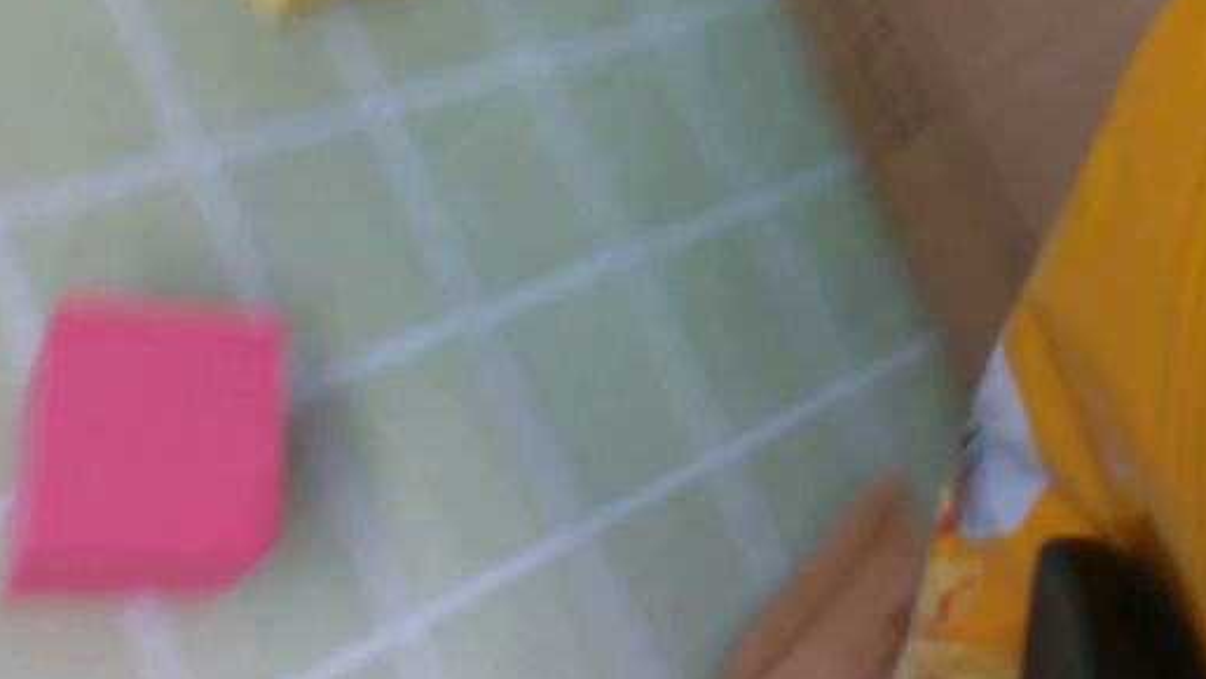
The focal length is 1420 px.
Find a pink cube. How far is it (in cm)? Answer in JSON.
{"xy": [155, 439], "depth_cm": 21.2}
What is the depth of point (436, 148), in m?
0.287
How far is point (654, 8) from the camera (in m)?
0.325
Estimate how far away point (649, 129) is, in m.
0.315
